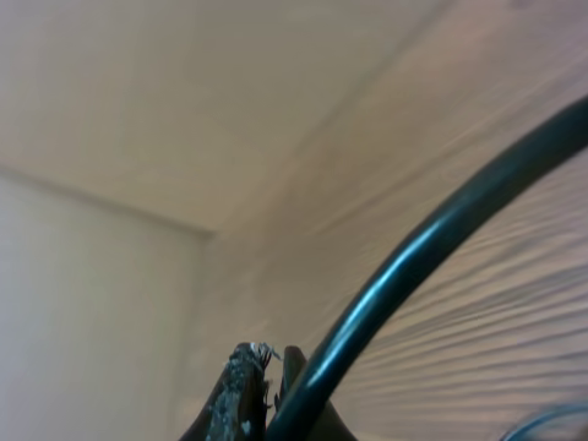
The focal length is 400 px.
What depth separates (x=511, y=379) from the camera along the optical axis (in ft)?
0.746

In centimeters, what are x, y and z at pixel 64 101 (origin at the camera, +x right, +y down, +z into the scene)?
(-35.7, -18.6, 59.8)

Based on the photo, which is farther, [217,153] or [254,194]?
[254,194]

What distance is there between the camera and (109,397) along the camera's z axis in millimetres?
823

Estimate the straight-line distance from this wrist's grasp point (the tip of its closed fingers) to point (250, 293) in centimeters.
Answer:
56.8

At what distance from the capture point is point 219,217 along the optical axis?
90.3 centimetres

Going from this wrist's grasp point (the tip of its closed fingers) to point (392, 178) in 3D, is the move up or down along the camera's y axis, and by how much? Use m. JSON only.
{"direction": "up", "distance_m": 0.075}

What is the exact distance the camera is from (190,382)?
0.839 m

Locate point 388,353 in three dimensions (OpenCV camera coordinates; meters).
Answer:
(0.076, 0.107, 0.322)

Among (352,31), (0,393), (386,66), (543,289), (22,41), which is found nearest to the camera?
(543,289)

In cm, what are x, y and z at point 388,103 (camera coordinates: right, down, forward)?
(10.1, -12.6, 42.9)

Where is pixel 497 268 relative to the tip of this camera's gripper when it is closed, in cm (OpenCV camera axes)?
(13.2, -0.4, 16.0)

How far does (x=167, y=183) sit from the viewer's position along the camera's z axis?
31.03 inches

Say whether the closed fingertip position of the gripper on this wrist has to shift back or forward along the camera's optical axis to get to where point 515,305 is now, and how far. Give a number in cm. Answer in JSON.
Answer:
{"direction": "forward", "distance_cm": 14.3}

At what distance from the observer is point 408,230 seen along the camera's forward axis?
34.3 cm

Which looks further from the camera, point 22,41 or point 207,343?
point 207,343

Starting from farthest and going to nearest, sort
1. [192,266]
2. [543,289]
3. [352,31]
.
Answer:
[192,266], [352,31], [543,289]

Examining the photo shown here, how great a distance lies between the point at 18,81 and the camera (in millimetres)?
570

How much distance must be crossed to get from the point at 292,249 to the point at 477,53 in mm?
323

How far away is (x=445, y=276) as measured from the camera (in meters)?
0.292

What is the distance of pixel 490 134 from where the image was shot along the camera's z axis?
11.41 inches

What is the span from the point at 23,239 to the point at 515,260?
94.0cm

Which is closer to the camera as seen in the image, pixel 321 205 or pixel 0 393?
pixel 321 205

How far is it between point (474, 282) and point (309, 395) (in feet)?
0.770

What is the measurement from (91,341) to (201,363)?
10.13 inches

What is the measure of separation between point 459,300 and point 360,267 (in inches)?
5.00

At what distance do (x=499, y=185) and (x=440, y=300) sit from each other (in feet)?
0.806
